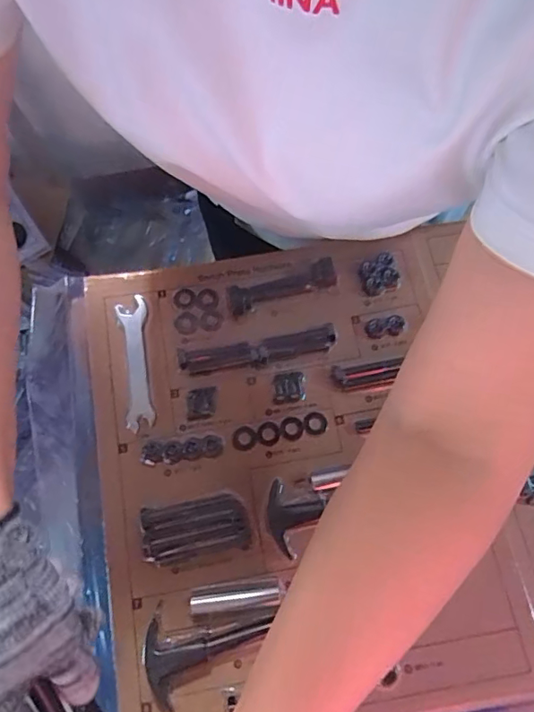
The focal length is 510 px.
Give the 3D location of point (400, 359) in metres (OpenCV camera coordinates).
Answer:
(0.117, 0.003, 0.449)

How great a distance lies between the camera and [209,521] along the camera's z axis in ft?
1.296

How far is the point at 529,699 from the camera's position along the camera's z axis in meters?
0.369

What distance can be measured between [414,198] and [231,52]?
0.120 m

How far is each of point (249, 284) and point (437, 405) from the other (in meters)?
0.254

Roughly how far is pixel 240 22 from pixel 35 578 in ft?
1.009

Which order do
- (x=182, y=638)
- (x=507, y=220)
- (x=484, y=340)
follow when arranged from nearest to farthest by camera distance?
(x=507, y=220) → (x=484, y=340) → (x=182, y=638)

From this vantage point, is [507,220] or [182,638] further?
[182,638]

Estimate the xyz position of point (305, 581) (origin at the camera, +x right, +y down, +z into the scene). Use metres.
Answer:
(0.022, 0.129, 0.292)

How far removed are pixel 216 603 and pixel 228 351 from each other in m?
0.197

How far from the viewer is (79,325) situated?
45.0 centimetres

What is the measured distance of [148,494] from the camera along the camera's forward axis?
40.7 cm

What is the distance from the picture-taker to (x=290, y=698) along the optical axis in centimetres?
26.9

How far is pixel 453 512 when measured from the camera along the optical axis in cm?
25.5

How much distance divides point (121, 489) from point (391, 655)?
0.776 ft

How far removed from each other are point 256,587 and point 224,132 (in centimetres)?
32.0

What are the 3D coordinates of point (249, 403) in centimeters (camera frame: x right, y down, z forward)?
(-1.5, 4.0, 43.6)

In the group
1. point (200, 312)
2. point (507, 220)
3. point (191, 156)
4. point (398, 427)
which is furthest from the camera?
point (200, 312)

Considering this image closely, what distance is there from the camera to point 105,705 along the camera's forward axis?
353 millimetres

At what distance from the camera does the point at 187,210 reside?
1.618m

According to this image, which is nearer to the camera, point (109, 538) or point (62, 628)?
point (62, 628)

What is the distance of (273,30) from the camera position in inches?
9.34
